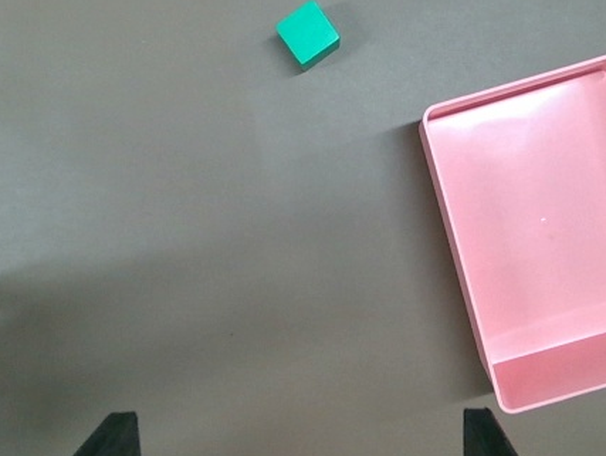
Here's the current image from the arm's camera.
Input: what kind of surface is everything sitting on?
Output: it's a plain, smooth grey surface.
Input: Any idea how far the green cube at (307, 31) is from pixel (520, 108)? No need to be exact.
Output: 252 mm
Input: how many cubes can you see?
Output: there's just one cube.
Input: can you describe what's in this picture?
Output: a green cube sits near the top of a plain grey surface, and an empty pink tray is partly in view on the right. two dark gripper fingers poke in at the bottom edge. soft shadows fall across the surface.
